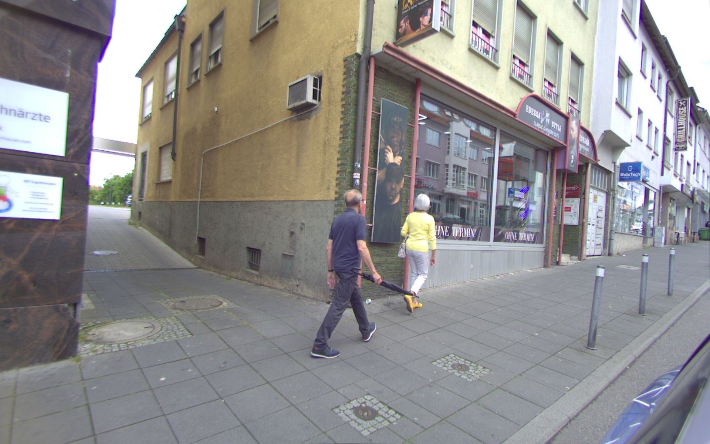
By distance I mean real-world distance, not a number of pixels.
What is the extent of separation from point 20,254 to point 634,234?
19.4 metres

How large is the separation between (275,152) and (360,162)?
7.80ft

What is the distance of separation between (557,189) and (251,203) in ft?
26.2

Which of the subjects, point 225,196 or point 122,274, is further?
point 225,196

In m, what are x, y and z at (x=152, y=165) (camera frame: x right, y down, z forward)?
(-7.81, -1.99, 14.52)

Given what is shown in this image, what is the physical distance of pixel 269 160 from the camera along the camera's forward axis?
7.16m

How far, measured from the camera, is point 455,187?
117 ft

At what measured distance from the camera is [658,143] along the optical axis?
745 inches

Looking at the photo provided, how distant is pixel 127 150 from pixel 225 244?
1191cm

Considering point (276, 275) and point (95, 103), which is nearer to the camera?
point (95, 103)

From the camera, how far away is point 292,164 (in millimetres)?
6493

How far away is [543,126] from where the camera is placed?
335 inches

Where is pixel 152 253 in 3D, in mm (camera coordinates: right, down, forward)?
(-5817, 998, 10789)

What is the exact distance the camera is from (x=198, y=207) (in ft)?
33.1

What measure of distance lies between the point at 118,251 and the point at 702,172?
40525 millimetres

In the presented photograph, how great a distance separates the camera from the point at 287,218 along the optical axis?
6.52 m

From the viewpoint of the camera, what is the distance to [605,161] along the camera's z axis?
1276 centimetres

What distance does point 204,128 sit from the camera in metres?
10.1

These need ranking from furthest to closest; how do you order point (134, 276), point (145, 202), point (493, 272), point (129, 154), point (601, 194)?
point (129, 154)
point (145, 202)
point (601, 194)
point (493, 272)
point (134, 276)

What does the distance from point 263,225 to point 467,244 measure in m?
4.05

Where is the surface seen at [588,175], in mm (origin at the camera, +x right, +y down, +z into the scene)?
(7488, -1285, 11541)

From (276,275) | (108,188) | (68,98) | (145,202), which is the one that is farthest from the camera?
(108,188)

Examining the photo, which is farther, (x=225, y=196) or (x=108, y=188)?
(x=108, y=188)
